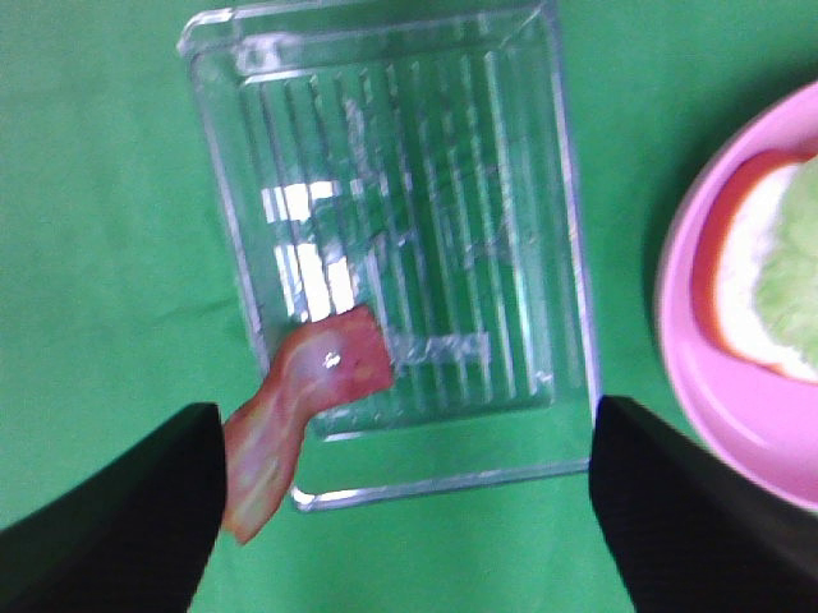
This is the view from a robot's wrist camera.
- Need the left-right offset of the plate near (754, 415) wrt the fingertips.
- right: 16.3 centimetres
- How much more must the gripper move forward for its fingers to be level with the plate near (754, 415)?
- roughly 14.8 centimetres
